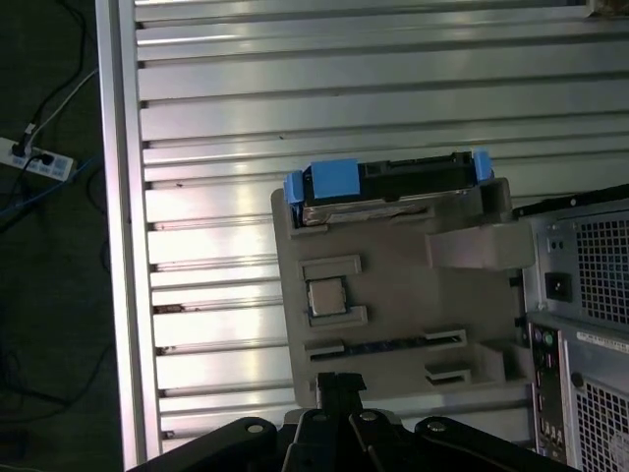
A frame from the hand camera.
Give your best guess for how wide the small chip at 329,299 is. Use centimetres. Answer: 3.3
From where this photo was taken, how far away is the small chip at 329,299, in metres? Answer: 0.358
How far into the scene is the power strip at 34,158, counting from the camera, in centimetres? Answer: 117.0
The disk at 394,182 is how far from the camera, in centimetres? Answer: 22.3
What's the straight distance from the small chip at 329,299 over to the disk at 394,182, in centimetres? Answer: 16.3
